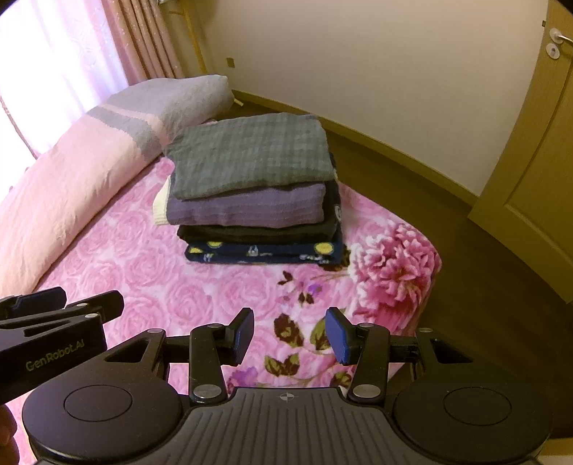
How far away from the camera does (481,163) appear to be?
1.02 metres

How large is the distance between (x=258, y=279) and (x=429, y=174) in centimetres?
123.4

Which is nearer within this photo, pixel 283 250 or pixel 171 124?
pixel 283 250

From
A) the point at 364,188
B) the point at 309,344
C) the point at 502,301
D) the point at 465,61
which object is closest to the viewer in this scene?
the point at 309,344

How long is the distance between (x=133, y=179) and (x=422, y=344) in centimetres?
90.1

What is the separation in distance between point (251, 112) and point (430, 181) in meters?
1.41

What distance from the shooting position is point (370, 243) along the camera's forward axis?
501 mm

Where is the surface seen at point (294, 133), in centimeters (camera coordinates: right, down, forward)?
(1.4, -18.4, 47.8)

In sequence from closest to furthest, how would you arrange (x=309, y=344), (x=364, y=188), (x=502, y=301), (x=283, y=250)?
1. (x=309, y=344)
2. (x=283, y=250)
3. (x=502, y=301)
4. (x=364, y=188)

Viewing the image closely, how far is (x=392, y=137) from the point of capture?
4.506 ft

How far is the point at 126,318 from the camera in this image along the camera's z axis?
18.94 inches

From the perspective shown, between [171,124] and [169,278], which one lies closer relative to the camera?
[169,278]

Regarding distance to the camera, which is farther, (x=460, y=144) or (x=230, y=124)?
(x=460, y=144)

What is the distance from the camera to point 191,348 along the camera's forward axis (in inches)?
2.93

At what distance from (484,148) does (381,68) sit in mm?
627

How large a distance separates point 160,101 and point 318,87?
1029mm

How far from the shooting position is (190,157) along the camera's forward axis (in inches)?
18.90

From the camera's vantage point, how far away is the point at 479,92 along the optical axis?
0.81 metres

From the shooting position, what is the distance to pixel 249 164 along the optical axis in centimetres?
43.9

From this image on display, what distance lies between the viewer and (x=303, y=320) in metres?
0.44

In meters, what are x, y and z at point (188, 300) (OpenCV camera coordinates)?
(-0.191, 0.130, 0.490)

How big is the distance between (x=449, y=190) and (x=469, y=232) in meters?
0.28

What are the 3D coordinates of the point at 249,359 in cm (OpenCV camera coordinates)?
(-6.0, 20.8, 40.8)
